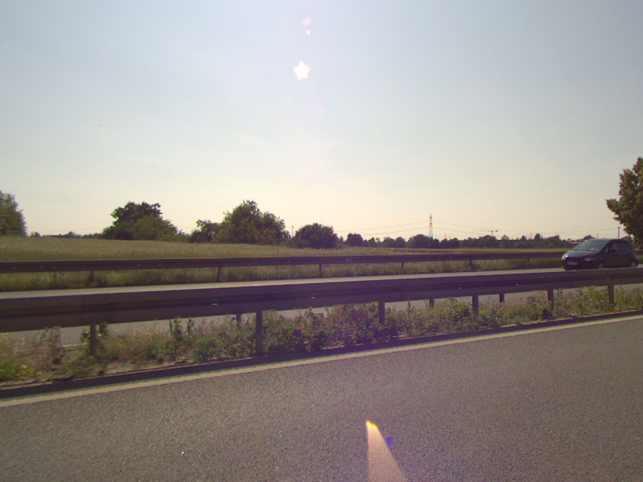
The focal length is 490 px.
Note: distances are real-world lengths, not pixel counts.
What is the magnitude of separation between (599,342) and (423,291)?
8.06 feet

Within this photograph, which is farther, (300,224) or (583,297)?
(300,224)

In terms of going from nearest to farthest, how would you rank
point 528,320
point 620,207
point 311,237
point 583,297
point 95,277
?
point 528,320 < point 583,297 < point 95,277 < point 620,207 < point 311,237

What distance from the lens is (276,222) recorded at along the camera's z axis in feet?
186

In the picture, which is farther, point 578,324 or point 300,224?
point 300,224

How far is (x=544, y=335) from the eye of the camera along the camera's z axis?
6.72 m

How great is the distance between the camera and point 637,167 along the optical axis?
3701 centimetres

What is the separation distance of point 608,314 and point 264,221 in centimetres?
4936

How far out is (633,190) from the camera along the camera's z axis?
119 ft

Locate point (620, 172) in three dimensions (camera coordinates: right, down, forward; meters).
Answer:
(24.36, -5.32, 38.47)

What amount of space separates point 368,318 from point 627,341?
3514mm

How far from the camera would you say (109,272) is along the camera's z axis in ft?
52.4

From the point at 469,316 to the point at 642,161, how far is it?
38.9 meters

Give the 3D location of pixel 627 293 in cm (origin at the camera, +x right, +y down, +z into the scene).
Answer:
(654, 108, 1019)

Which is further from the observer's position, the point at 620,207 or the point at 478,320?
the point at 620,207

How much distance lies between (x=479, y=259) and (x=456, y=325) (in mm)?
17206

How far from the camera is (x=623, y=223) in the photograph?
37.1 meters

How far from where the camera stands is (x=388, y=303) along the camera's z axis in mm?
8900

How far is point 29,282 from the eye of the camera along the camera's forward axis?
14378 mm

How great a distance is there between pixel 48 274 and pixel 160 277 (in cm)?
312

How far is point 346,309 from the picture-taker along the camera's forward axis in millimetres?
7799

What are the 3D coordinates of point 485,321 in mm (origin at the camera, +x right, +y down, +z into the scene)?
(2667, 1255, 7847)

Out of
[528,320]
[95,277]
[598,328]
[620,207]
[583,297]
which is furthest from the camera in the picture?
[620,207]
